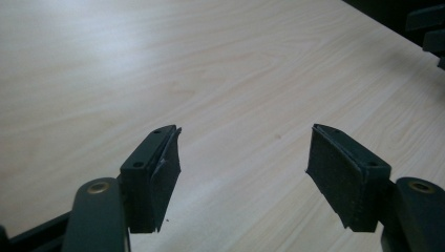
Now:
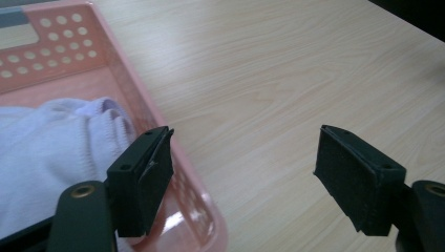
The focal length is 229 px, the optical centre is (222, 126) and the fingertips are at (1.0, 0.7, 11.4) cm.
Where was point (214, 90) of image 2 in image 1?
[116, 80]
